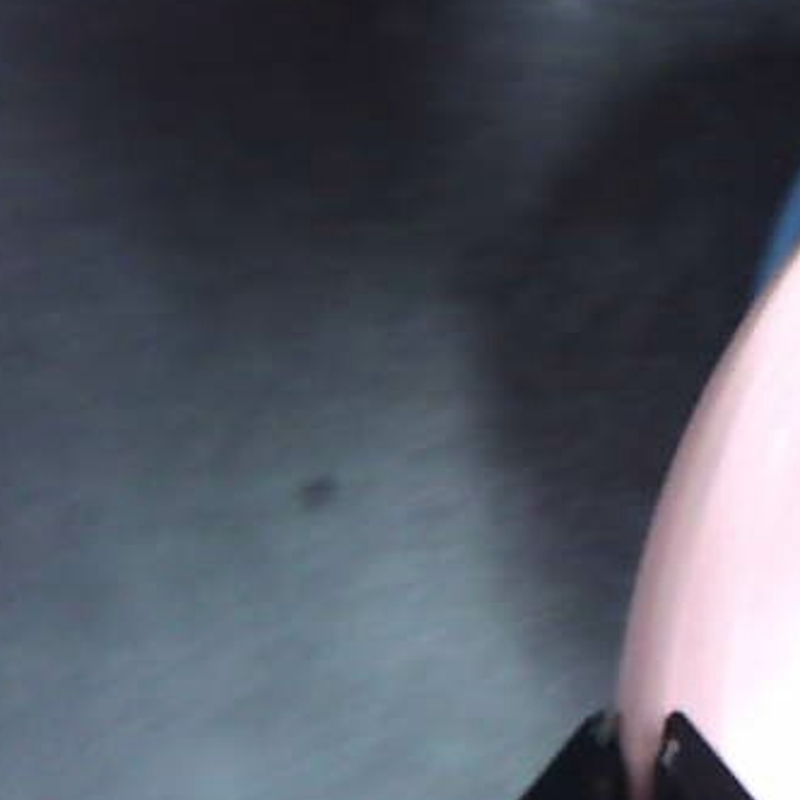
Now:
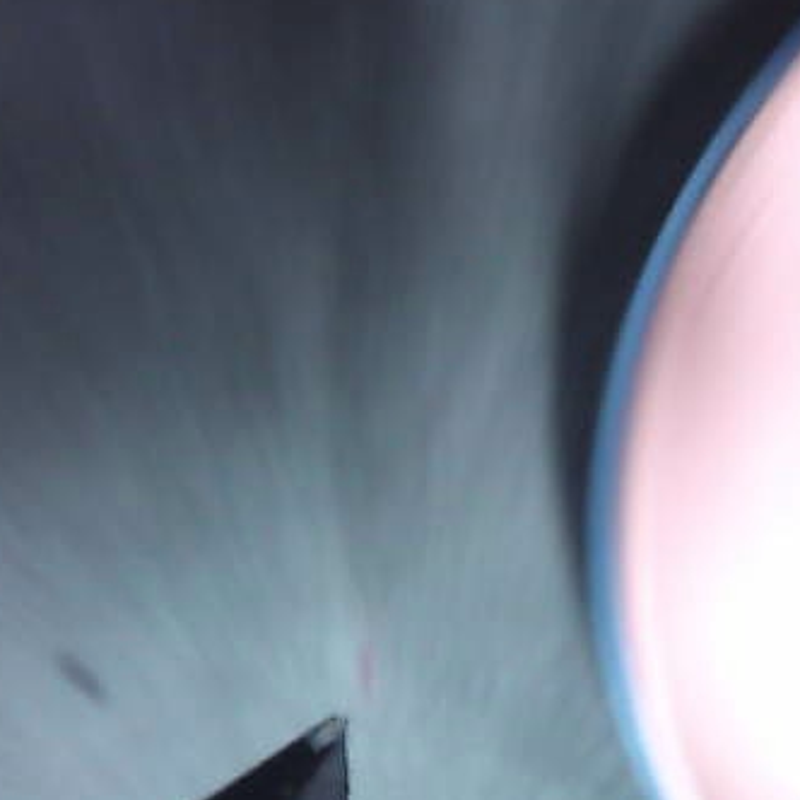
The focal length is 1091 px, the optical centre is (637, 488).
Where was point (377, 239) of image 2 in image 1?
[569, 162]
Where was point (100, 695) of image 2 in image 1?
[338, 513]
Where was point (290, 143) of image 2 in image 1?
[510, 80]
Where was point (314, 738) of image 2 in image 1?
on the gripper
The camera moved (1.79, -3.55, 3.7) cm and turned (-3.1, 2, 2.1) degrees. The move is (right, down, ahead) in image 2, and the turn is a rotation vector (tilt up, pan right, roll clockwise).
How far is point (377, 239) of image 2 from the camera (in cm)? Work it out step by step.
Match in image 1: (569, 162)
Lens distortion: small
Without the rotation = (569, 162) rotated by (3.1, -2, -2.1) degrees = (516, 99)
Parallax in y = 99 − 239 = -140 px
Pixels from centre = 99 − 488 = -389 px
Depth = (focal length × move down − pixels from centre × move ahead) / parallax = (1091 × (-3.55) − (-389) × 3.7) / (-140) = (-3873.05 − (-1439.3)) / (-140) = -2433.75 / (-140) = 17.4 cm
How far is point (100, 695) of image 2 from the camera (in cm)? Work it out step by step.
Match in image 1: (338, 513)
Lens distortion: small
Without the rotation = (338, 513) rotated by (3.1, -2, -2.1) degrees = (297, 466)
Parallax in y = 466 − 695 = -229 px
Pixels from centre = 466 − 488 = -22 px
Depth = (focal length × move down − pixels from centre × move ahead) / parallax = (1091 × (-3.55) − (-22) × 3.7) / (-229) = (-3873.05 − (-81.4)) / (-229) = -3791.65 / (-229) = 16.6 cm
